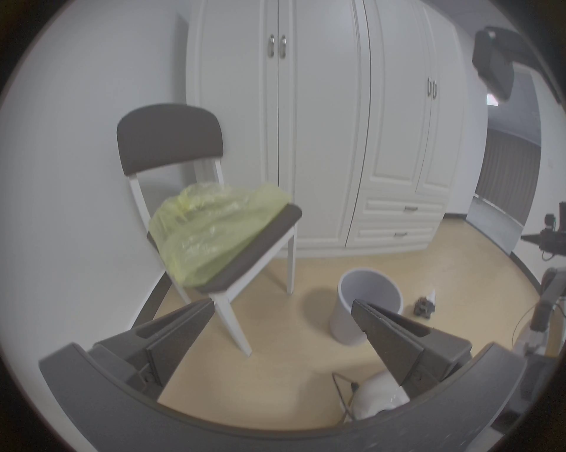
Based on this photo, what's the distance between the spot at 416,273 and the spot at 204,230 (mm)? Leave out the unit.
1141
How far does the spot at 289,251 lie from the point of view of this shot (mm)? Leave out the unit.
578
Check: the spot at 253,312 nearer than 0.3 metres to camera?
no
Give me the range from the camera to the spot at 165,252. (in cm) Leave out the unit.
21.9
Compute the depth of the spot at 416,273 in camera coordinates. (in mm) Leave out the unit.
752
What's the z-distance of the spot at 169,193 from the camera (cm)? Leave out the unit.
69.9
